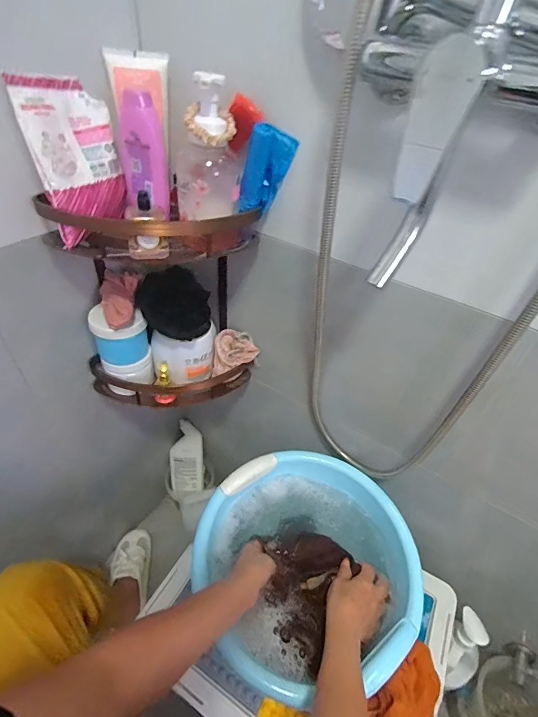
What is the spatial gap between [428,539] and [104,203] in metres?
0.956

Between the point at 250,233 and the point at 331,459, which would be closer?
the point at 250,233

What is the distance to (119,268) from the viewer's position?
0.592 m

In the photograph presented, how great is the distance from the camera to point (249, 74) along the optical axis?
491 millimetres

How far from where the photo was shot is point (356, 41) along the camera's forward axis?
312 millimetres

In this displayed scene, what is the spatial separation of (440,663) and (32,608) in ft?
2.134

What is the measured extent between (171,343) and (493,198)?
492mm

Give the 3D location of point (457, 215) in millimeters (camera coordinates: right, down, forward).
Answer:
(212, -161, 410)

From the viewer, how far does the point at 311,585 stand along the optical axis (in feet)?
1.927

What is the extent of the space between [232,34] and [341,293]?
363mm

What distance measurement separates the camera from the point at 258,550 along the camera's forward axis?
0.584 metres

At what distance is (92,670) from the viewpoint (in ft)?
1.133

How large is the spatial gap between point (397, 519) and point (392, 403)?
0.667 ft

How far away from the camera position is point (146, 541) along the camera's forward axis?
3.221 ft

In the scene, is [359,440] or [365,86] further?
[359,440]

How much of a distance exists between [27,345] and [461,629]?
942mm

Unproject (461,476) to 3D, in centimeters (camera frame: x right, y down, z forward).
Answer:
(44.9, 27.5, 84.8)

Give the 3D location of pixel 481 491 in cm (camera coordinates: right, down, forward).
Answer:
(48.3, 30.2, 82.6)

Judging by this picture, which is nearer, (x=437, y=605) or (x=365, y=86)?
(x=365, y=86)

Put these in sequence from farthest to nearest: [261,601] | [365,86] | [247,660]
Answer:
[261,601], [247,660], [365,86]

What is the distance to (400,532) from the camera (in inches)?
23.67

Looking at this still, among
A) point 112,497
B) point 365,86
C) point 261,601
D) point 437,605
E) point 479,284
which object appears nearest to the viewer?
point 365,86

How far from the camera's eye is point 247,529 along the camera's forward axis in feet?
2.077
